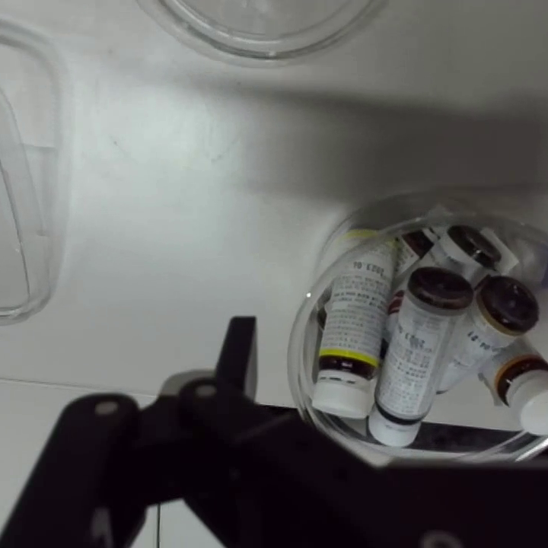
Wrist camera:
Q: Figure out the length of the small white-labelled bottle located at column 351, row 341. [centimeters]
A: approx. 6.7 centimeters
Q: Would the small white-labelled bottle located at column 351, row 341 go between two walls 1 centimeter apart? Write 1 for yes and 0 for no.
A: 0
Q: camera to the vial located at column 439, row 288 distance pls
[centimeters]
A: approx. 20.7 centimeters
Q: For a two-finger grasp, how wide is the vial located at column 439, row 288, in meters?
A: approx. 0.022 meters
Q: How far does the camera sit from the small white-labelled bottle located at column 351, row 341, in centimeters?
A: approx. 22.0 centimeters
